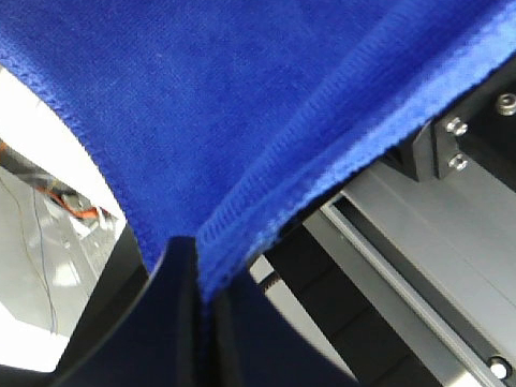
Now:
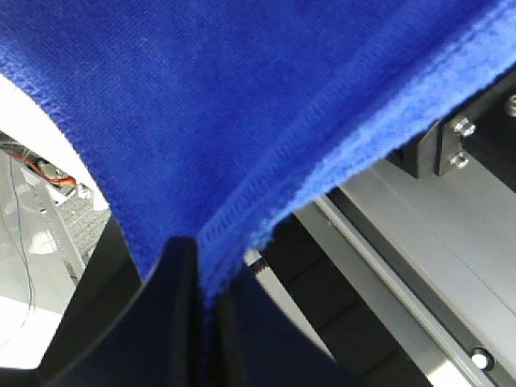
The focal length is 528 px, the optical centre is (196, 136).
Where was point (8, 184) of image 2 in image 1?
[32, 217]
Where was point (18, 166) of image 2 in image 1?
[42, 199]
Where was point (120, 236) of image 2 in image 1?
[133, 244]
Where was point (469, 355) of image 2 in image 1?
[487, 365]
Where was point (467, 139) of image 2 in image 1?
[461, 140]
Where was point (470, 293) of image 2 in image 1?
[481, 298]
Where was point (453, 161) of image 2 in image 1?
[451, 163]
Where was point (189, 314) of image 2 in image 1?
on the gripper
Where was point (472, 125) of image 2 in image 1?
[464, 125]
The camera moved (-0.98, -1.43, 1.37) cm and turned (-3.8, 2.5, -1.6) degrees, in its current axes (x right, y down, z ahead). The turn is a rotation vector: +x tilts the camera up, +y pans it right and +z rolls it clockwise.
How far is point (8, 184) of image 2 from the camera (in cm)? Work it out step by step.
In image 1: (32, 217)
Lens distortion: small
Corrected for the turn = (32, 217) rotated by (3.8, -2.5, 1.6) degrees = (6, 177)
Parallax in y = 177 − 184 = -7 px, too small to triangulate
Estimated depth ≈ 111.0 cm
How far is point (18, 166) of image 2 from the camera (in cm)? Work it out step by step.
In image 1: (42, 199)
Lens distortion: small
Corrected for the turn = (42, 199) rotated by (3.8, -2.5, 1.6) degrees = (16, 160)
Parallax in y = 160 − 166 = -6 px, too small to triangulate
Estimated depth ≈ 125.3 cm
